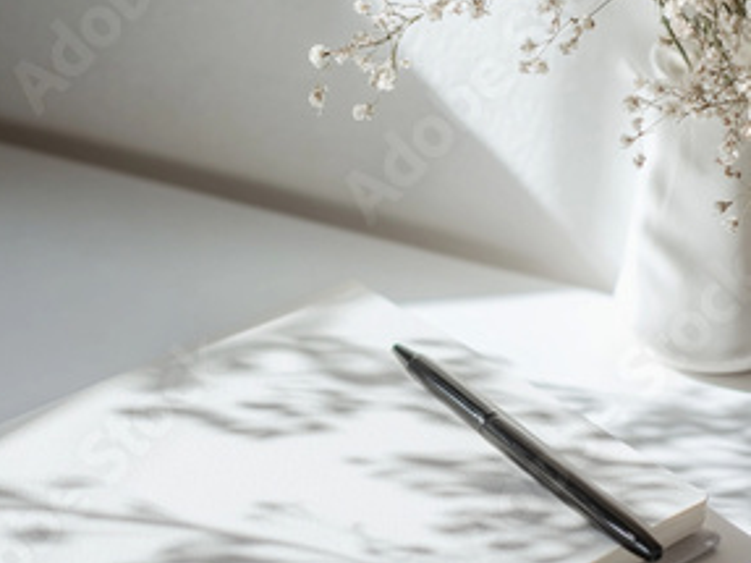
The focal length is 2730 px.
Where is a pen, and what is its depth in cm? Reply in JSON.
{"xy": [532, 456], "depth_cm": 99.9}
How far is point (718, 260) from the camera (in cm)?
108.0
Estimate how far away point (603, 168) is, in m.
1.183
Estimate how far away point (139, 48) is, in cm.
127.8
